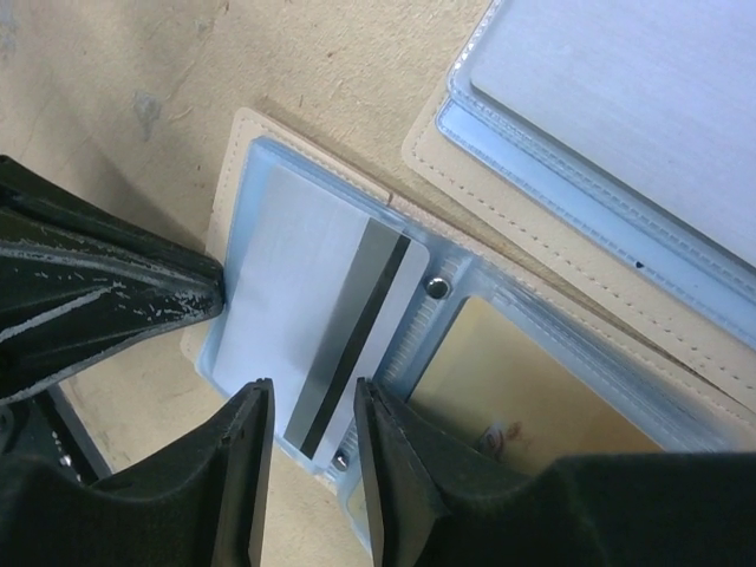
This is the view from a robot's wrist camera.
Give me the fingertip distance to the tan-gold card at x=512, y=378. approx. 0.054 m
